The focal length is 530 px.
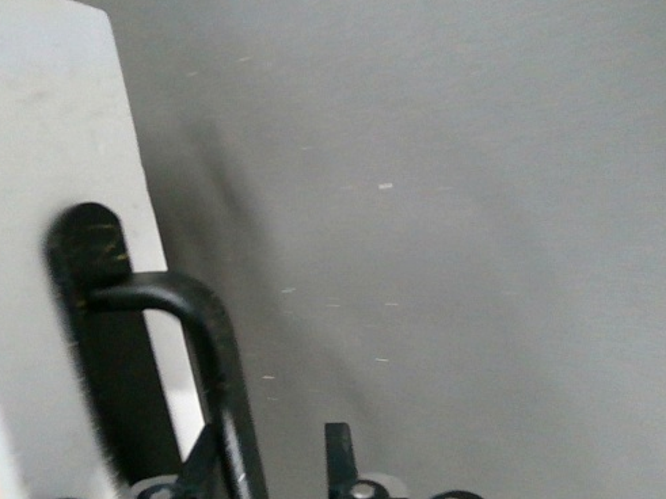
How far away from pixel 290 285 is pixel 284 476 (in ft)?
0.416

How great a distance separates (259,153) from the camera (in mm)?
275

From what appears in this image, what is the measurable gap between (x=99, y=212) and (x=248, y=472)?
0.081 meters

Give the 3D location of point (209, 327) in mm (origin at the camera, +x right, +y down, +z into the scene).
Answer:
(-31, 20, 131)

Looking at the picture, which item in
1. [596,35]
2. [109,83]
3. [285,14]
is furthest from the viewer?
[285,14]

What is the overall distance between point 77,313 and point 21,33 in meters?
0.071

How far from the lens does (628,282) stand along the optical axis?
255mm

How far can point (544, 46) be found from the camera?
0.782ft

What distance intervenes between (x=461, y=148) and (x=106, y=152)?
165 millimetres

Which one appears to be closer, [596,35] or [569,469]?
[596,35]

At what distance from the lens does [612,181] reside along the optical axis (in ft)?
0.808

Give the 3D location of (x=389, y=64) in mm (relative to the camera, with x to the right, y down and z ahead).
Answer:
(26, -87, 252)

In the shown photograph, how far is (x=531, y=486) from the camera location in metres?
0.291

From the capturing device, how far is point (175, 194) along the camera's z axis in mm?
289

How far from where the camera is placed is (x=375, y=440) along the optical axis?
11.92 inches

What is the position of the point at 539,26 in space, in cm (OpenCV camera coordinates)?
(9.0, -9.7, 23.7)

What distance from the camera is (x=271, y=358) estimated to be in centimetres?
30.2

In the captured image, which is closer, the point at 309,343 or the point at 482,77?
the point at 482,77

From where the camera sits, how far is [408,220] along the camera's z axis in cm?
26.9

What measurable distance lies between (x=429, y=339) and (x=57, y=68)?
213 mm

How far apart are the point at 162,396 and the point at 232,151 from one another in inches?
6.13

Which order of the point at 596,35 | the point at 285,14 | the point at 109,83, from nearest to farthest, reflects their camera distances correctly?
the point at 109,83 → the point at 596,35 → the point at 285,14

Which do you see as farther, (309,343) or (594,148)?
(309,343)
